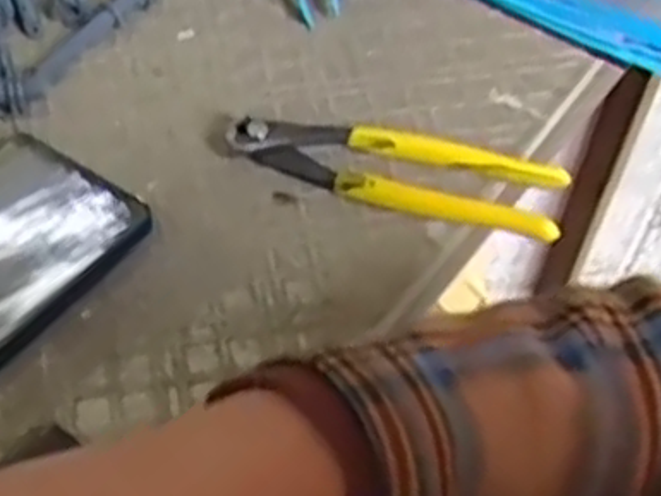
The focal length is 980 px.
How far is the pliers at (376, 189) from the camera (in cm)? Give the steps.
Edges: (230, 124), (558, 189)
True size across the line of sight: about 16.6 cm
Size in the image = sqrt((558 - 230)^2 + (189 - 124)^2) = 334 px
Depth = focal length * true size / size in the image = 980 * 16.6 / 334 = 48.7 cm
